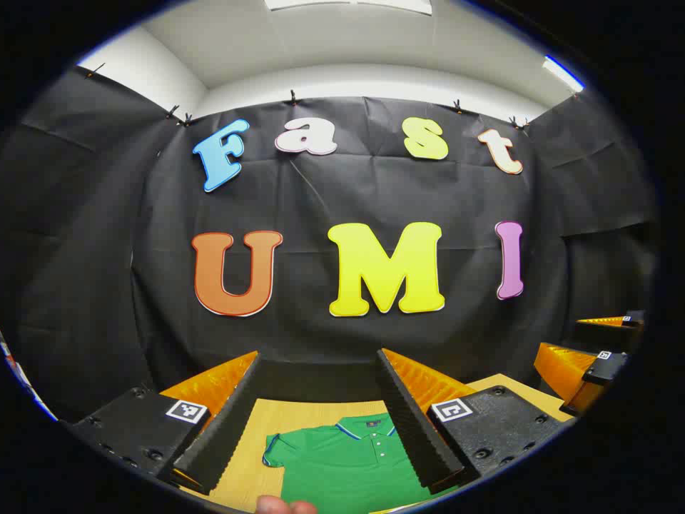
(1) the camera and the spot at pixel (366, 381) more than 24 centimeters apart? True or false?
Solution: True.
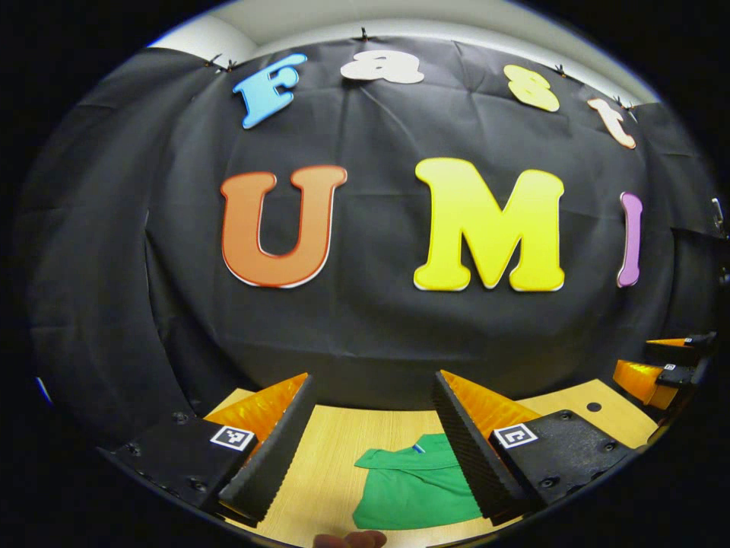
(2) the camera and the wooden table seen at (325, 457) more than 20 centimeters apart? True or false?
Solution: True.
